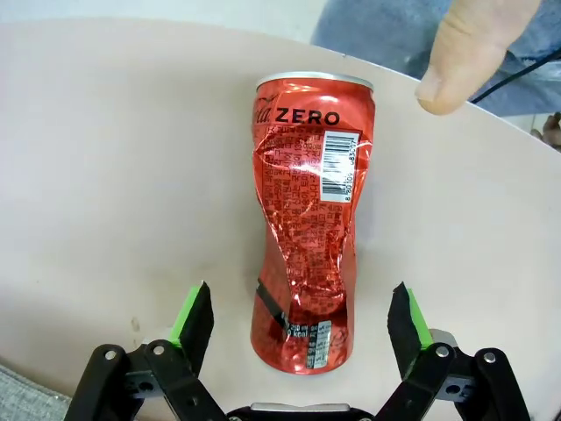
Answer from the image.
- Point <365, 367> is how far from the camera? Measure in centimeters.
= 18.6
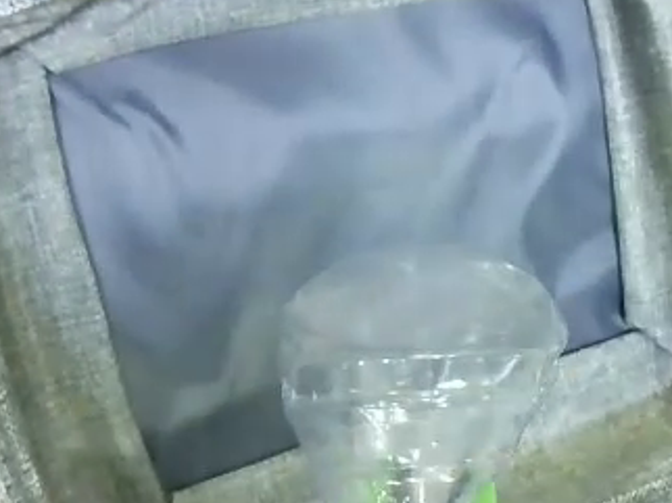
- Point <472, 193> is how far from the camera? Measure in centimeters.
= 28.9
